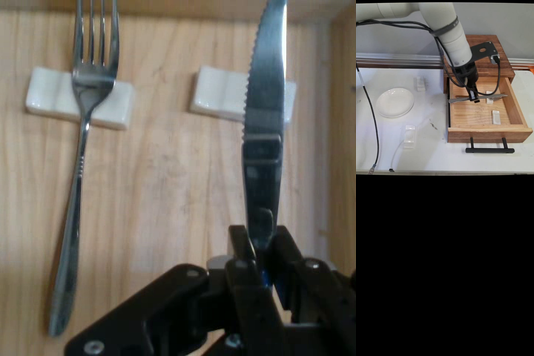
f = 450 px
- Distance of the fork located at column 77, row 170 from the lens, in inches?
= 13.3
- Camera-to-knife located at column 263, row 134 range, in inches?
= 6.1
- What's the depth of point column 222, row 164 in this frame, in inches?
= 13.8
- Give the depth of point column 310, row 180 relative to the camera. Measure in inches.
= 13.8
